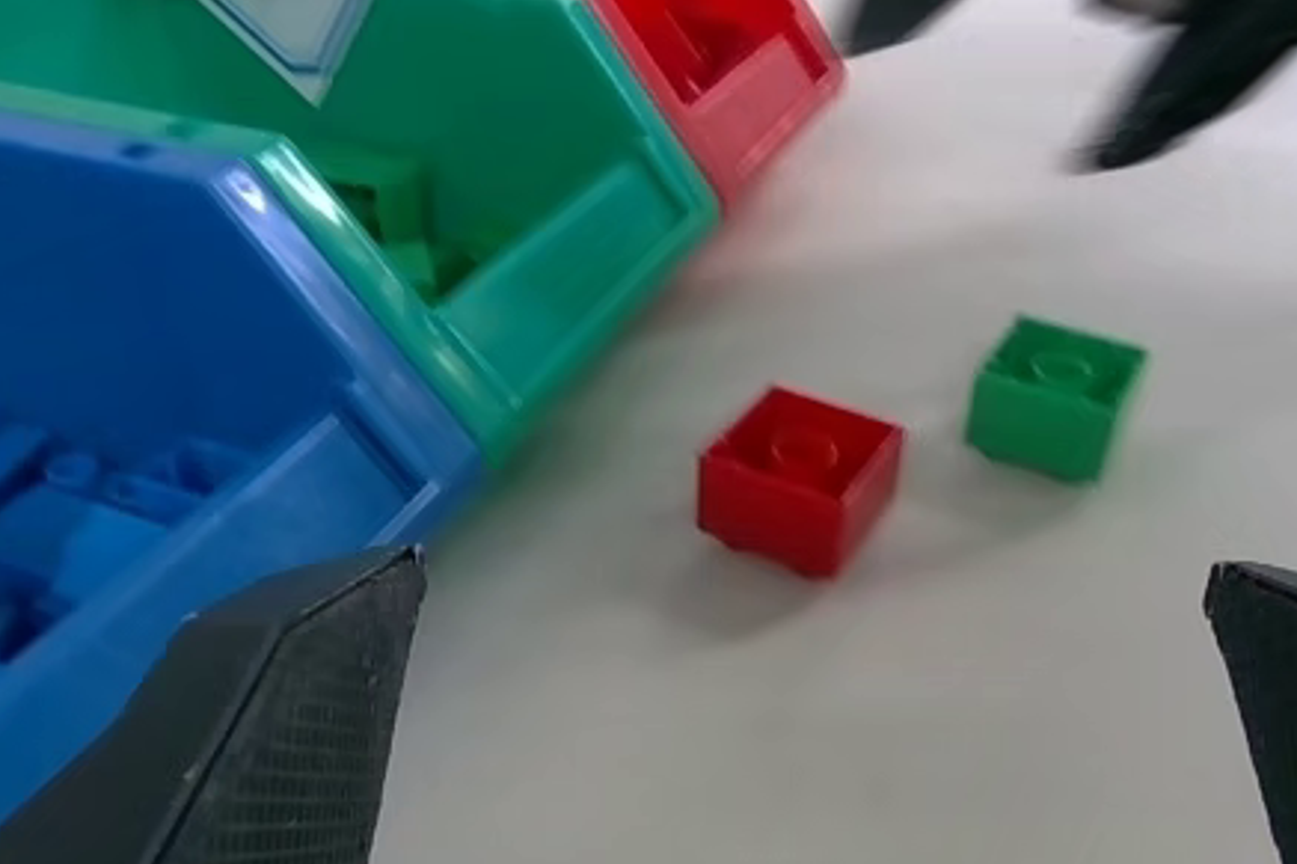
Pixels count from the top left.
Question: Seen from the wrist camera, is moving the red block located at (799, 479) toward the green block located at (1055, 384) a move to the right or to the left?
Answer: Right

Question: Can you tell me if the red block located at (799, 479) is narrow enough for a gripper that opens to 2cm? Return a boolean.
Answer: False

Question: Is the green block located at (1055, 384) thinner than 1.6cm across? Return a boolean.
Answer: False

